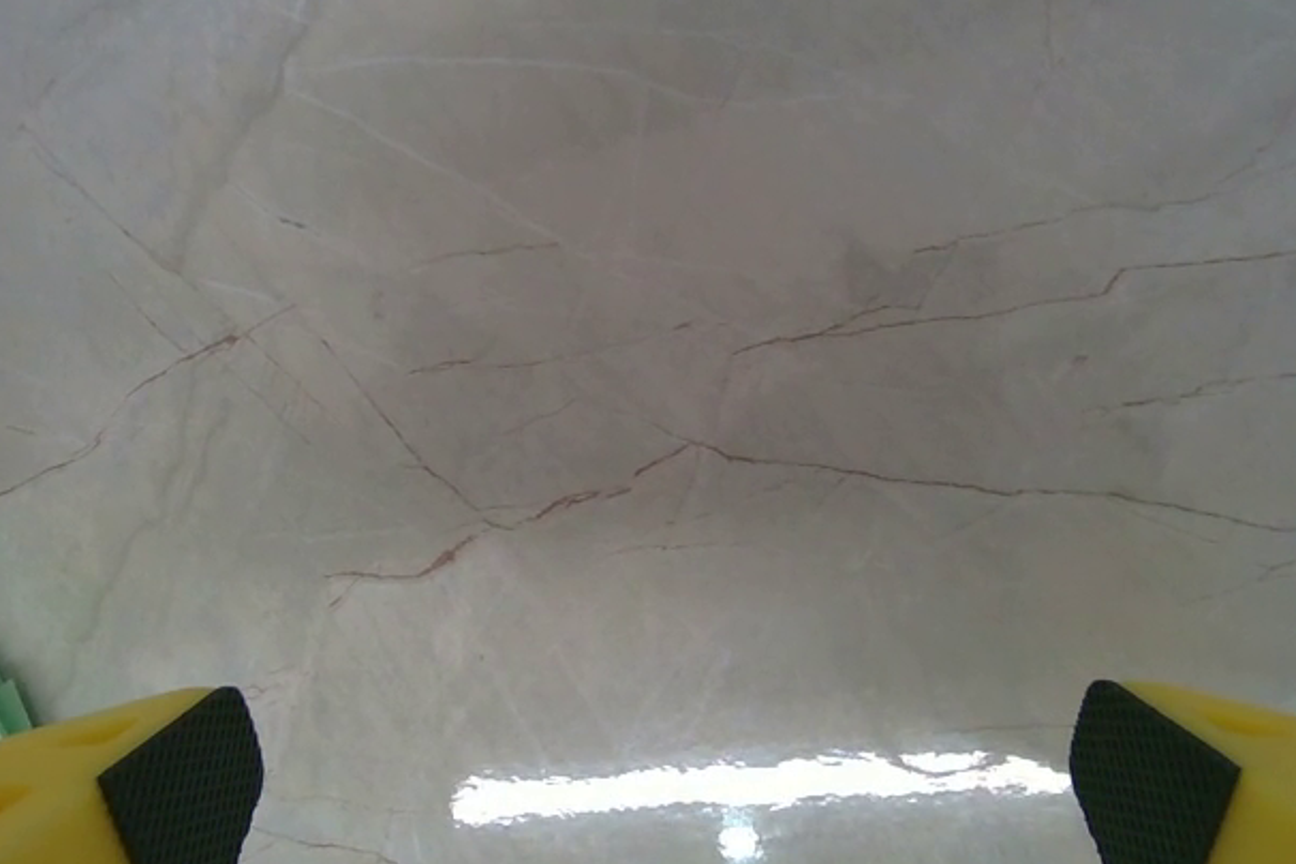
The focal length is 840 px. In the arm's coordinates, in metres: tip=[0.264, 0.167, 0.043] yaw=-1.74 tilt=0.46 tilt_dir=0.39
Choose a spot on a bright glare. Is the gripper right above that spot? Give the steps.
Bright glare: at (828, 777)
Spot straight below the gripper: (722, 628)
Error right in the image ≈ 0.015 m
Error up in the image ≈ -0.022 m
Image right, in the arm's axes = (cos(yaw), sin(yaw)) = (cos(-1.74), sin(-1.74)) = (-0.168, -0.986)
Image up, in the arm's axes = (-sin(yaw), cos(yaw)) = (0.986, -0.168)
Move = error right · image right + error up · image up = 0.015 · (-0.168, -0.986) + (-0.022) · (0.986, -0.168) = (-0.024, -0.011) m
New position = tip + move = (0.264, 0.167) + (-0.024, -0.011) = (0.240, 0.156) m
Length of the move = √((-0.024)² + (-0.011)²) = 0.026 m
Lined up (within 0.02 m)? 0.026 ≥ 0.02, so no
